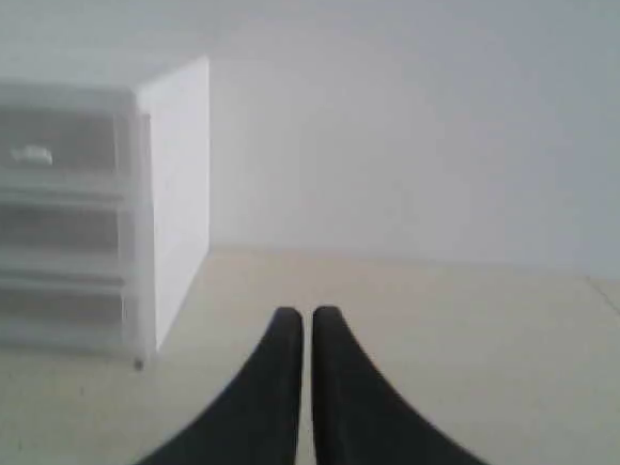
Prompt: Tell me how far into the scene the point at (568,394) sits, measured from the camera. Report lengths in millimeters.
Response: 488 millimeters.

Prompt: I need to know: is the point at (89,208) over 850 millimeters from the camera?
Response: No.

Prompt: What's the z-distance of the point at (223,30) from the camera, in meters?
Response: 0.61 meters.

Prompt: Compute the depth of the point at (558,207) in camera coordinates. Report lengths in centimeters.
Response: 67 centimeters.

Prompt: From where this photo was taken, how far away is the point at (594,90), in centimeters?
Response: 61 centimeters.

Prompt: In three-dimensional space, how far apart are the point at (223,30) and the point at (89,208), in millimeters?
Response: 283 millimeters.

